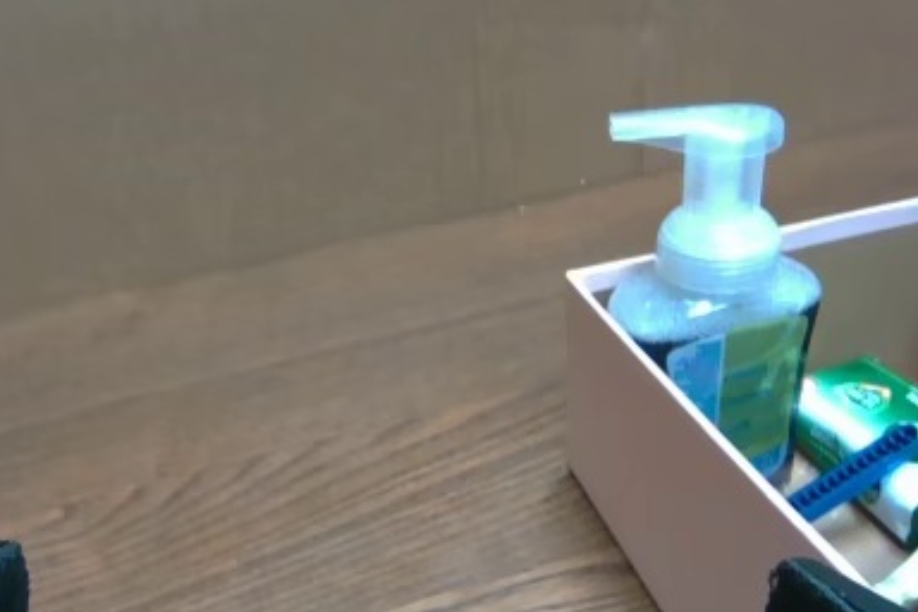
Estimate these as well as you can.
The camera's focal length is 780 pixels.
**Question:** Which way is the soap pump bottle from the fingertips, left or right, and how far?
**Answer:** Right: 11.7 centimeters

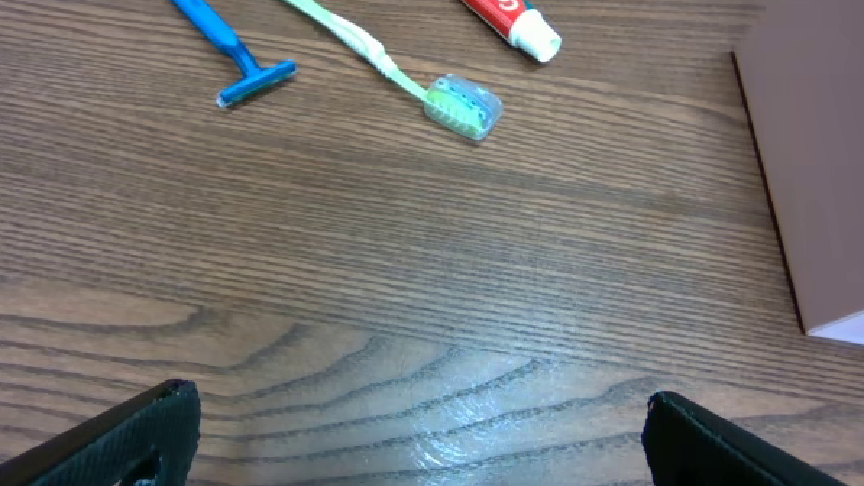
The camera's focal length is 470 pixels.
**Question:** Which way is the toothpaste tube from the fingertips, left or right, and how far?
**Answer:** Right: 4.9 centimeters

